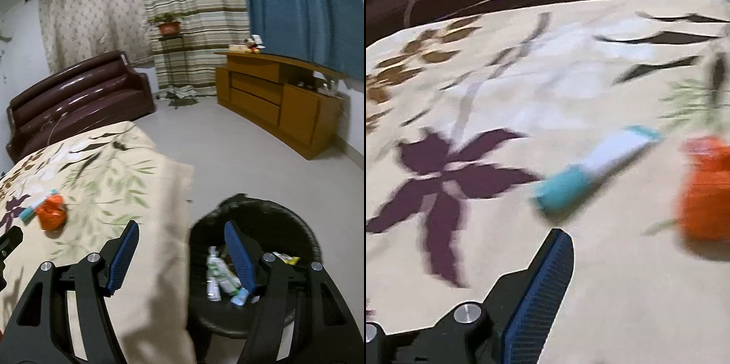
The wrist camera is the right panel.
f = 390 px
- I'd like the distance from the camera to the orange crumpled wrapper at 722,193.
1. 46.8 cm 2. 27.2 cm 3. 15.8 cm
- 3.
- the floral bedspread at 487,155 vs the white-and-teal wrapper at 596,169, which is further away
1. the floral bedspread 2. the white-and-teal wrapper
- 1.
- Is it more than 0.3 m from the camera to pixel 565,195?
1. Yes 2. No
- 2.
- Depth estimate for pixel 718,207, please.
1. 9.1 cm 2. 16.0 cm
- 2.
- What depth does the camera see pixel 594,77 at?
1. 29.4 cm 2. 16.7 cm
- 1.
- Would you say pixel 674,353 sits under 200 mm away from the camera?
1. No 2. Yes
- 2.
